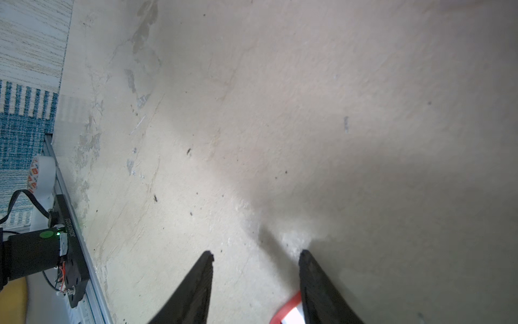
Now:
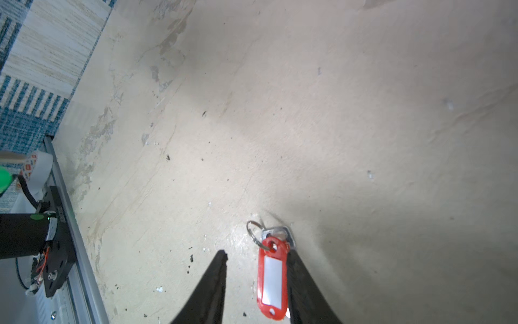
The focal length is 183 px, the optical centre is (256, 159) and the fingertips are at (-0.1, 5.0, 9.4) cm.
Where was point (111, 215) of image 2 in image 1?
[111, 245]
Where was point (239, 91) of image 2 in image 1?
[229, 130]
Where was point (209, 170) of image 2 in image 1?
[200, 230]
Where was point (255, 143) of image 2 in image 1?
[251, 212]
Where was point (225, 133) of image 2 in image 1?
[215, 187]
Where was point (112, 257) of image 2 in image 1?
[118, 290]
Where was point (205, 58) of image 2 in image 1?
[184, 68]
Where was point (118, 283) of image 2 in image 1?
[126, 318]
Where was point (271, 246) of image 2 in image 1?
out of view
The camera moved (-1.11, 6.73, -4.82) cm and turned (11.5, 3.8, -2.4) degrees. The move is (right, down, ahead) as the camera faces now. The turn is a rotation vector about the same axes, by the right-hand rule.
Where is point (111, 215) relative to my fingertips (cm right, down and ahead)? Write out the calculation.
Match in image 1: (111, 245)
Lens distortion: small
Without the rotation = (111, 245) rotated by (-11.5, -3.8, 2.4) degrees = (64, 295)
Disparity in y = 295 - 215 = 80 px
Pixels from centre = 295 - 159 = 136 px
Depth = (focal length * move down - pixels from centre * move ahead) / disparity = (183 * 6.73 - 136 * (-4.82)) / 80 = (1231.59 - (-655.52)) / 80 = 1887.11 / 80 = 23.6 cm
Right of the camera ~ -18.7 cm
Down from the camera ~ 6.8 cm
Offset = (right, down, depth) - fingertips = (-18.7, 6.8, 23.6) - (-0.1, 5.0, 9.4) = (-18.6, 1.8, 14.2) cm
Between the fingers? no
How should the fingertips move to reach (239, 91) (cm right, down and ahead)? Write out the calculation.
Match in image 1: (229, 130)
Lens distortion: small
Without the rotation = (229, 130) rotated by (-11.5, -3.8, 2.4) degrees = (217, 165)
Disparity in y = 165 - 91 = 74 px
Pixels from centre = 165 - 159 = 6 px
Depth = (focal length * move down - pixels from centre * move ahead) / disparity = (183 * 6.73 - 6 * (-4.82)) / 74 = (1231.59 - (-28.92)) / 74 = 1260.51 / 74 = 17.0 cm
Right of the camera ~ -1.5 cm
Down from the camera ~ -6.0 cm
Offset = (right, down, depth) - fingertips = (-1.5, -6.0, 17.0) - (-0.1, 5.0, 9.4) = (-1.4, -11.0, 7.6) cm
Between the fingers? no
